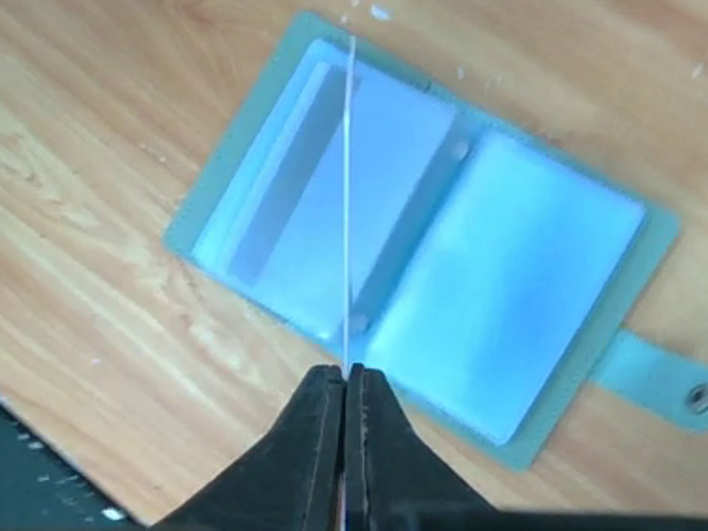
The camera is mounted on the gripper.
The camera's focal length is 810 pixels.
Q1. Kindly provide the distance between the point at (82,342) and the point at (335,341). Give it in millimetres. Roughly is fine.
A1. 105mm

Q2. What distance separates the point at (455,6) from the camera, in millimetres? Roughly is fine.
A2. 302mm

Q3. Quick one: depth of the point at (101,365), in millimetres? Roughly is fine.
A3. 318mm

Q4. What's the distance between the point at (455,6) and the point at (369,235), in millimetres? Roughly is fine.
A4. 91mm

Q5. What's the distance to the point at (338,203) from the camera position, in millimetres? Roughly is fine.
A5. 294mm

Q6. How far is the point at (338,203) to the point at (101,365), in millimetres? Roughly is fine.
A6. 116mm

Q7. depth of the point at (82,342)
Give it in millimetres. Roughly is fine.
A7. 319mm

